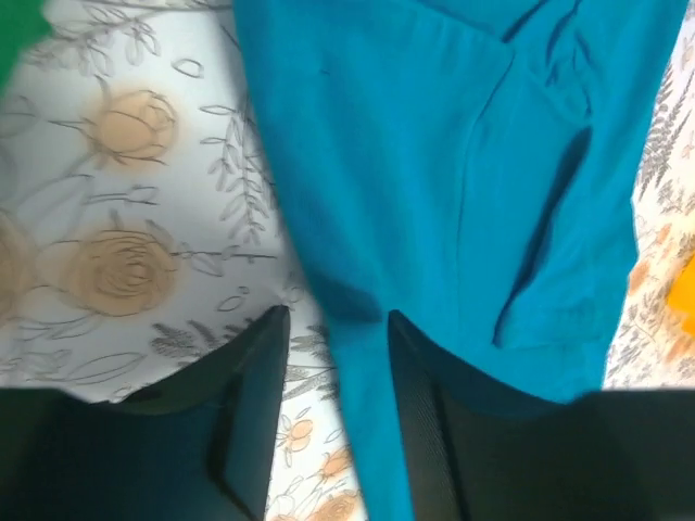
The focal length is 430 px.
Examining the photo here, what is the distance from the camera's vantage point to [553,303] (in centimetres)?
23.3

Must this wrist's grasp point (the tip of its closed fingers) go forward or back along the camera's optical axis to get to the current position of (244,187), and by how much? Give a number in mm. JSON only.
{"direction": "back", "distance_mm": 23}

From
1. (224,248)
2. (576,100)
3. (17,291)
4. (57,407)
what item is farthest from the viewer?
(576,100)

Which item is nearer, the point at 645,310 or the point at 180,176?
the point at 180,176

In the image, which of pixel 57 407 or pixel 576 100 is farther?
pixel 576 100

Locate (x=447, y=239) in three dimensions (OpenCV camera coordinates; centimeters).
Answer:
(4.4, -1.0, 17.3)

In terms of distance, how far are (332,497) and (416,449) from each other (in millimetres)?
150

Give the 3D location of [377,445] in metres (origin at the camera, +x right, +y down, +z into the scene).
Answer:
(0.019, 0.088, 0.205)

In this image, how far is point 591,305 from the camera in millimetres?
254

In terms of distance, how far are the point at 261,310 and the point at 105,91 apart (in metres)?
0.079

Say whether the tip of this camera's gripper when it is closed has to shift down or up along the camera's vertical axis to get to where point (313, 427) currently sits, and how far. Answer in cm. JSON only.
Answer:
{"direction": "down", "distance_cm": 5.3}

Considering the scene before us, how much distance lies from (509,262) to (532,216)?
24 millimetres

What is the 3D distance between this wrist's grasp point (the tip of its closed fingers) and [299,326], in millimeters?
17

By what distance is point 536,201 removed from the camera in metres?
0.198

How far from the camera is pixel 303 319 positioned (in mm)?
159

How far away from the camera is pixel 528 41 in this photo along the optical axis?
0.159m

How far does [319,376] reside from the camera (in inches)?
6.91

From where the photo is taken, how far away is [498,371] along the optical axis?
9.31 inches

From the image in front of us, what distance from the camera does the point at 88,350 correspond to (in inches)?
4.72

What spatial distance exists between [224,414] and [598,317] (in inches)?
10.47

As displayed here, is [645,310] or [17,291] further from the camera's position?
[645,310]

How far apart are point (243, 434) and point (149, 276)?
0.061 metres

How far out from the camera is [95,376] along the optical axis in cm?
12.4

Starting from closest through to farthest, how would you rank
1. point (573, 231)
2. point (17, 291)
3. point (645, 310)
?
point (17, 291)
point (573, 231)
point (645, 310)

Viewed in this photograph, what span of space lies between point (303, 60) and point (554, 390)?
0.869 ft

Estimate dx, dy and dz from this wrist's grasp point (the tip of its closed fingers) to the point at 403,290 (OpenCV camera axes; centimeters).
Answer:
(2.6, -0.8, 1.5)

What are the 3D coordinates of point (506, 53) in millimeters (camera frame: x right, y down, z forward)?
(60, -76, 152)
